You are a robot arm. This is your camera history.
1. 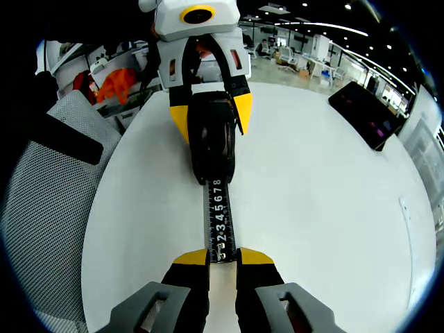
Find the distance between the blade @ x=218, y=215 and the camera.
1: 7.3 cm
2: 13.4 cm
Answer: 2: 13.4 cm
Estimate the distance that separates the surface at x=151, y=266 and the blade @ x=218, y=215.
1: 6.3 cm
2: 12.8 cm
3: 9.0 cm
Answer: 3: 9.0 cm
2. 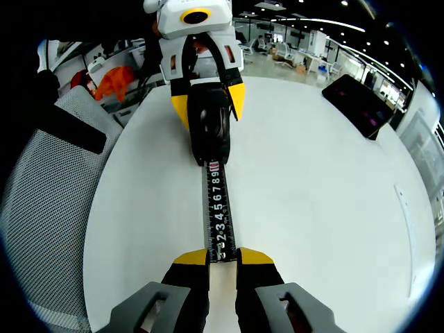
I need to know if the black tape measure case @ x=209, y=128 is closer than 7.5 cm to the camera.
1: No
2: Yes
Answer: 1: No
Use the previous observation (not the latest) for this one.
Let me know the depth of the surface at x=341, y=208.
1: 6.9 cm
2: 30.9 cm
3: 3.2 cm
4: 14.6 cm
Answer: 4: 14.6 cm
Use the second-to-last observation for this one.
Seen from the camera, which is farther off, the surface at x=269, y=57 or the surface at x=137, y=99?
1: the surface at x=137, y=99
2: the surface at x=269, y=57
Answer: 2: the surface at x=269, y=57
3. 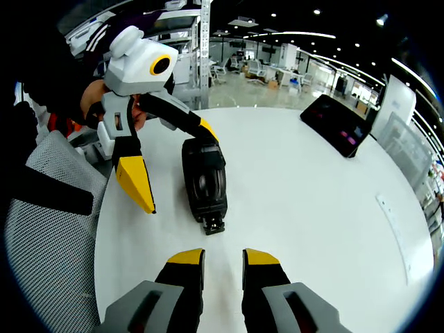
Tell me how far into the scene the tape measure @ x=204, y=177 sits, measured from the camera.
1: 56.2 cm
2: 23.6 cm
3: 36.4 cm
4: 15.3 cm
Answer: 4: 15.3 cm
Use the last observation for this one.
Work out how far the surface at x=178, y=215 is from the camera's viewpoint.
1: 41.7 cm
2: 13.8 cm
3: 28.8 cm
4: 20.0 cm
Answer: 4: 20.0 cm
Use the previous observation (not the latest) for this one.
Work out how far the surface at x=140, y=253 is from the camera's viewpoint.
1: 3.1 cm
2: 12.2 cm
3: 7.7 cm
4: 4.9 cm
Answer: 2: 12.2 cm
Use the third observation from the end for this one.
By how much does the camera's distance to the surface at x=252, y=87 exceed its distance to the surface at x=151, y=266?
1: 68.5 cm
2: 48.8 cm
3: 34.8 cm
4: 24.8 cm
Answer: 4: 24.8 cm
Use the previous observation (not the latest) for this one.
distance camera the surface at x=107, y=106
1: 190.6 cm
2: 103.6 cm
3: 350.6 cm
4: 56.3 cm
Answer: 2: 103.6 cm
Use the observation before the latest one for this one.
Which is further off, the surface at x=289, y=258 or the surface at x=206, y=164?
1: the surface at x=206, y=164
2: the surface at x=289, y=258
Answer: 1: the surface at x=206, y=164
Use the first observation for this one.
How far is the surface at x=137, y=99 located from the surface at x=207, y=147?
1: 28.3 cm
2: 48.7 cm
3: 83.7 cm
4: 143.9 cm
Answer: 4: 143.9 cm
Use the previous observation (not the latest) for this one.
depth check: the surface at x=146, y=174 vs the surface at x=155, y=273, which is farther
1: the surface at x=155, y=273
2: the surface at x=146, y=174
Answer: 2: the surface at x=146, y=174
